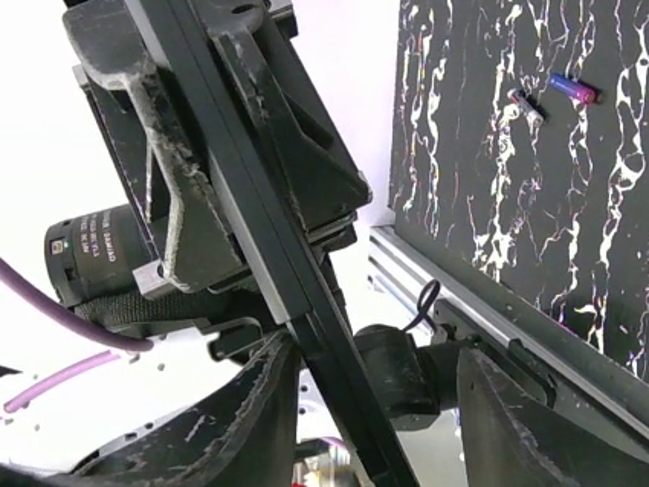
Prompt: Could you check which is nearer to the camera, the spot at pixel (410, 11) or the spot at pixel (203, 440)?
Response: the spot at pixel (203, 440)

Prompt: Could you check which is nearer to the camera, the spot at pixel (194, 200) or the spot at pixel (571, 118)?
Response: the spot at pixel (194, 200)

Prompt: Could you check which is nearer to the camera, the spot at pixel (445, 43) or the spot at pixel (222, 153)?
Response: the spot at pixel (222, 153)

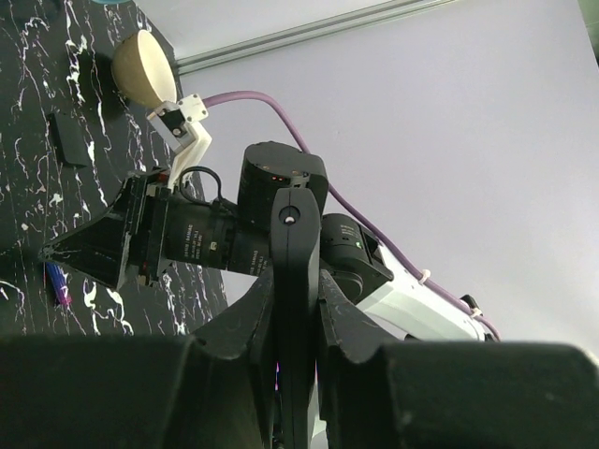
Prompt: Could you check which is nearer to the camera, the spot at pixel (433, 128) or the spot at pixel (54, 178)?
Response: the spot at pixel (54, 178)

Prompt: Could you check which is nearer to the camera, the spot at pixel (453, 153) or the spot at pixel (71, 304)?
Response: the spot at pixel (71, 304)

Prompt: Could you check which is nearer to the camera, the spot at pixel (154, 271) or the spot at pixel (315, 395)?
Response: the spot at pixel (315, 395)

